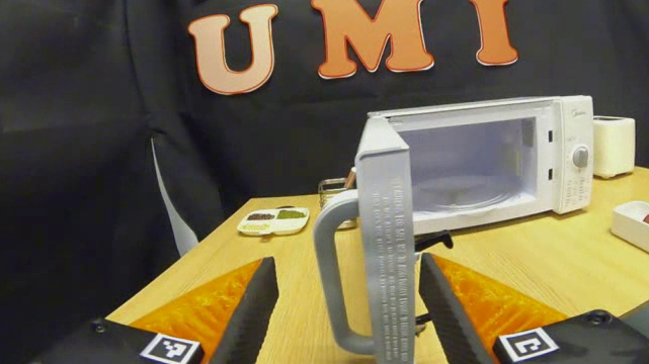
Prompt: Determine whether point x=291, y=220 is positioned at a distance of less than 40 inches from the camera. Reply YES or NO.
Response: YES.

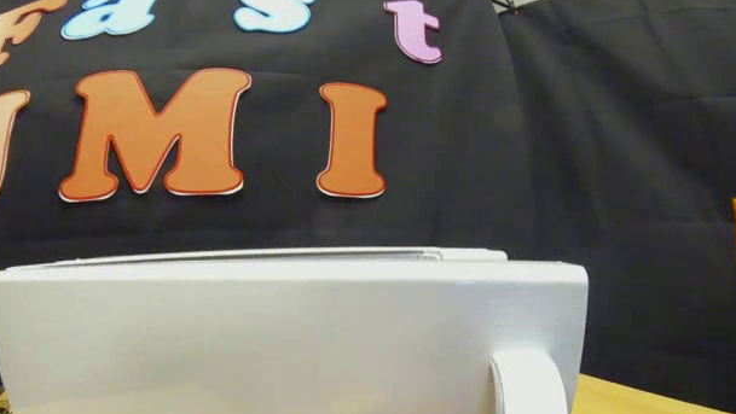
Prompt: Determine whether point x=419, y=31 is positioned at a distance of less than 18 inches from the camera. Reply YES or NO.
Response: NO.

